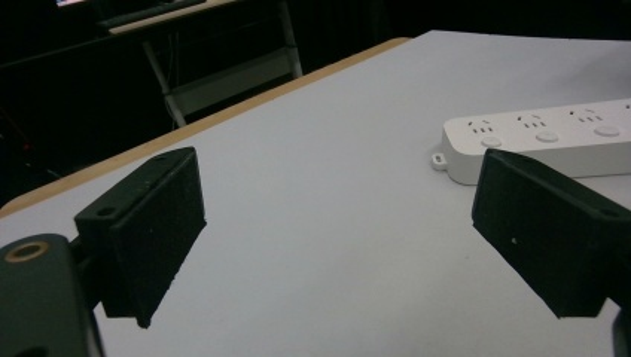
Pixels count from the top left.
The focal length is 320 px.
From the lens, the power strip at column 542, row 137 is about 10.3 inches away.
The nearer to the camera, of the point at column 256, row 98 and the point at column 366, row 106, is the point at column 366, row 106.
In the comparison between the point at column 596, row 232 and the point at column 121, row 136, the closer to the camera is the point at column 596, row 232.
